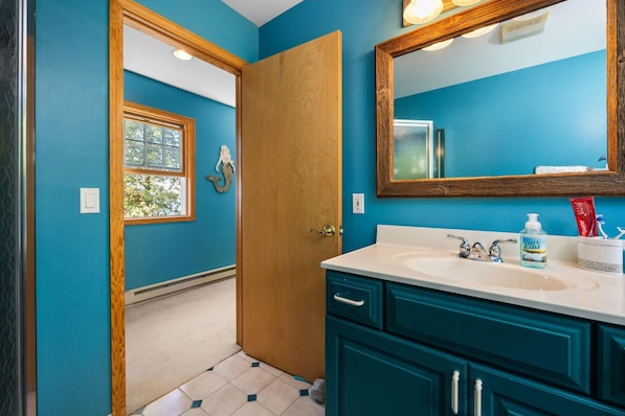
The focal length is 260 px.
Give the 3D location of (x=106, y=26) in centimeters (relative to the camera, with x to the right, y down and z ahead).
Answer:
(-99, -87, 118)

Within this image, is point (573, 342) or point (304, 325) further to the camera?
point (304, 325)

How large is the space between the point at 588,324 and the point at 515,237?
0.55 metres

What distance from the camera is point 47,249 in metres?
1.06

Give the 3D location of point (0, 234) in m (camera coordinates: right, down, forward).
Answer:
(-0.61, 0.05, 0.48)

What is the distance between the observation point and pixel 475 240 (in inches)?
46.1

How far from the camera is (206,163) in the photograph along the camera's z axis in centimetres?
335

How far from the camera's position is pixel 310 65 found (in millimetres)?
1475

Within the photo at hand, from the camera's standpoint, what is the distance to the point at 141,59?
2.32 m

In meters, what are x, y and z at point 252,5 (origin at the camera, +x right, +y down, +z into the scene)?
(-0.42, -1.41, 1.74)

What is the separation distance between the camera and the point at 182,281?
3096 millimetres

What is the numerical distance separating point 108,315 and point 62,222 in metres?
0.49

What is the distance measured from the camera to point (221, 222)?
3.57 metres

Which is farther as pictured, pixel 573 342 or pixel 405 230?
pixel 405 230

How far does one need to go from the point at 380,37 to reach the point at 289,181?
96cm

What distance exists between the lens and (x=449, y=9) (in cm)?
122

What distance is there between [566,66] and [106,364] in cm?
238

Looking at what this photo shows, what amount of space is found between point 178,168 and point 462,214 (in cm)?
313

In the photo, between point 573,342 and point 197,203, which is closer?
point 573,342

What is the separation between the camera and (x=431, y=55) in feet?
4.21

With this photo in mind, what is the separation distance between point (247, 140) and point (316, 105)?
1.99 feet

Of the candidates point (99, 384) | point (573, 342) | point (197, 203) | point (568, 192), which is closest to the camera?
point (573, 342)

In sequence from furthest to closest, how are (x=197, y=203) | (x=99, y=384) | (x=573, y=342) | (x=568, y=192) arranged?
(x=197, y=203), (x=99, y=384), (x=568, y=192), (x=573, y=342)
